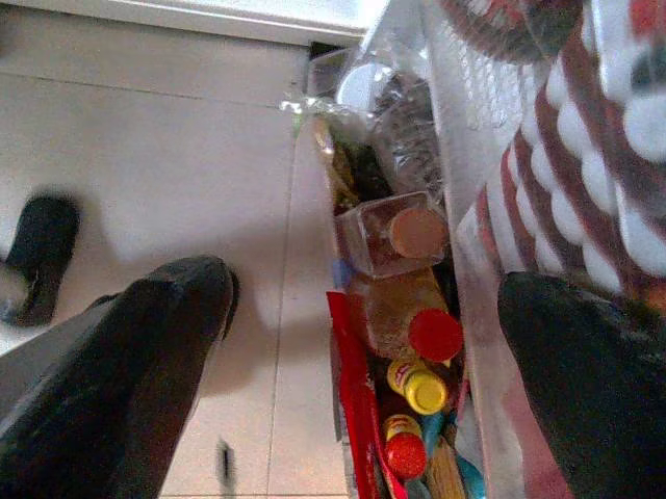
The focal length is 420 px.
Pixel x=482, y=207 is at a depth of 129 millimeters.
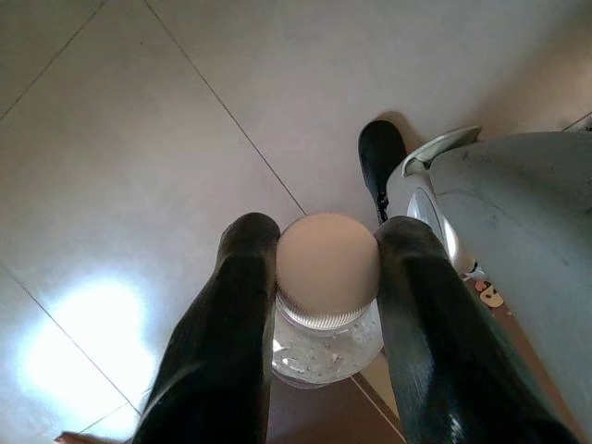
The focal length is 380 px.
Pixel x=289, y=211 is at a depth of 620 millimeters.
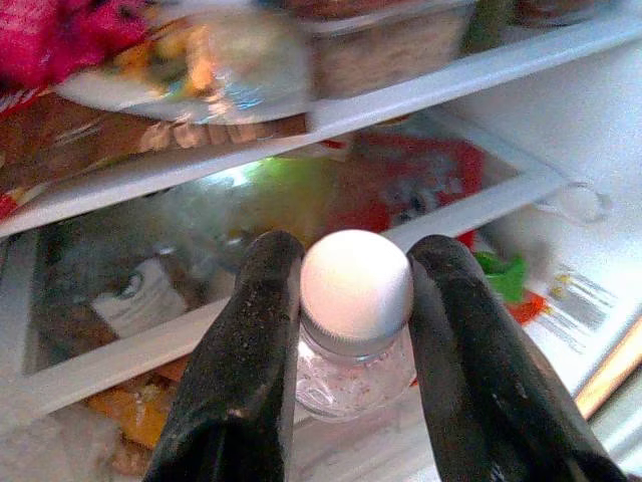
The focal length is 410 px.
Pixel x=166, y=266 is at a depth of 280 millimeters.
